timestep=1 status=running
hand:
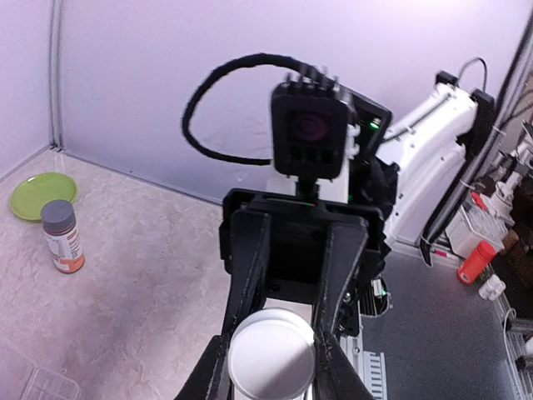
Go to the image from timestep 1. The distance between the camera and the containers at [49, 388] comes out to 24 cm.
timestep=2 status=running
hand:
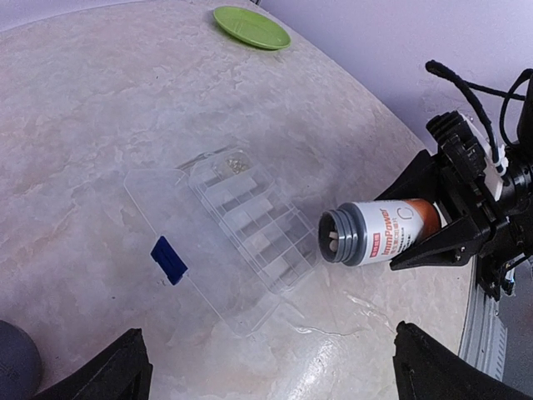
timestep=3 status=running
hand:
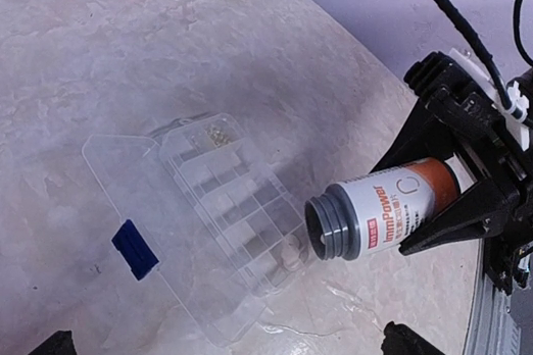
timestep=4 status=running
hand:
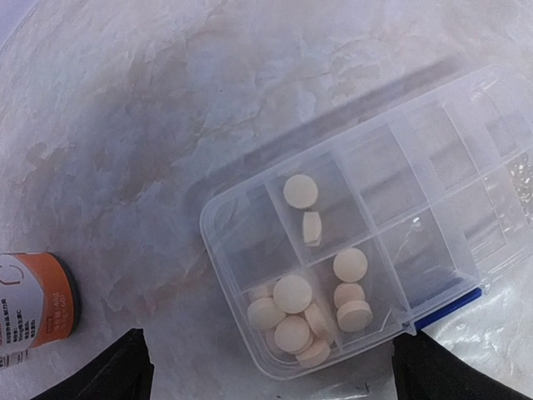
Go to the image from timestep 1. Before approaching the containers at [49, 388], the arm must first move 27 cm left and 22 cm down.
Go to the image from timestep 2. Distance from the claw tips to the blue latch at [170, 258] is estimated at 13 cm.
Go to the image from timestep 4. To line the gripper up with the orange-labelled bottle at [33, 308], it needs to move 11 cm left.
